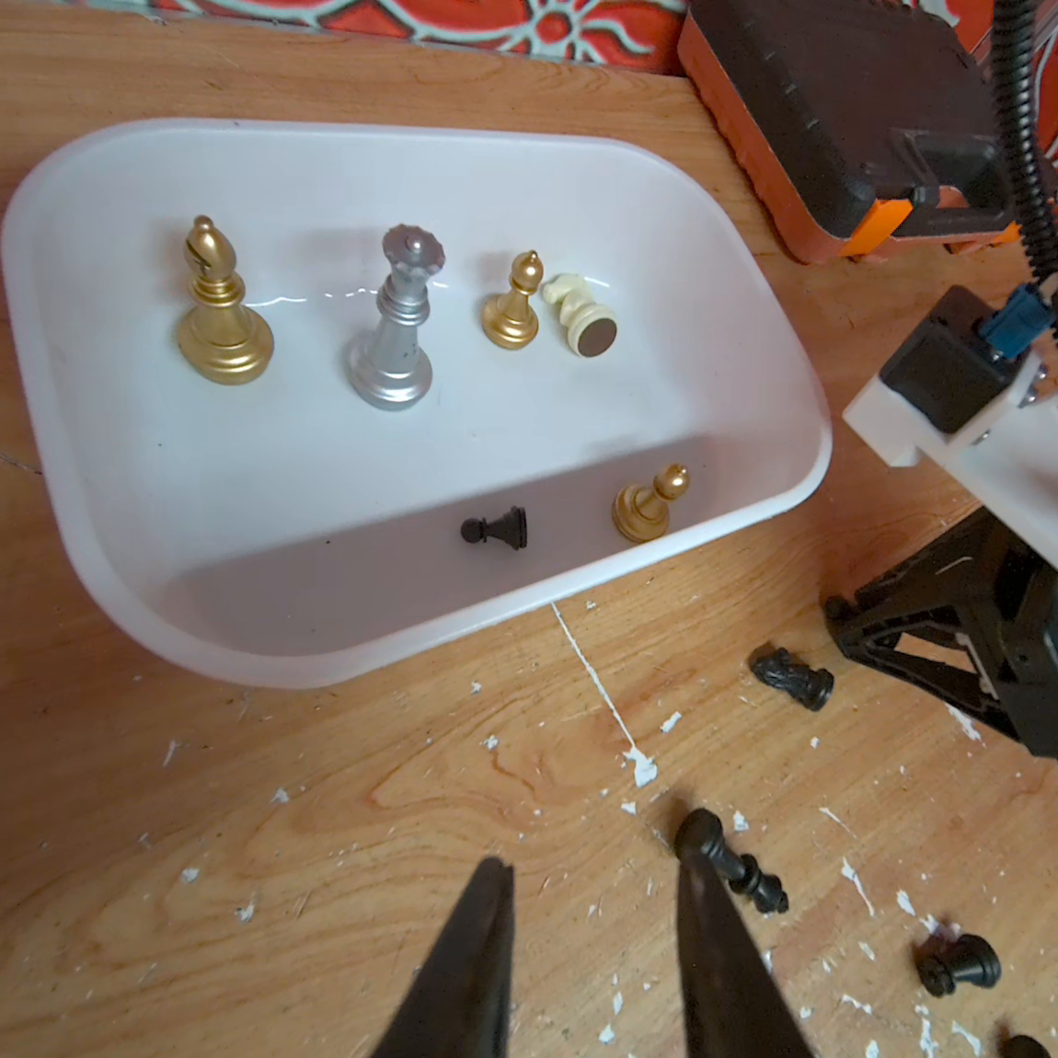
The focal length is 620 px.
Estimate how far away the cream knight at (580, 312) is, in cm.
30.0
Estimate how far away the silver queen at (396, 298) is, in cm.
22.0
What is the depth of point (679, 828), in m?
0.22
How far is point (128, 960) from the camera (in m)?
0.16
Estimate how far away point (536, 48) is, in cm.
39.7
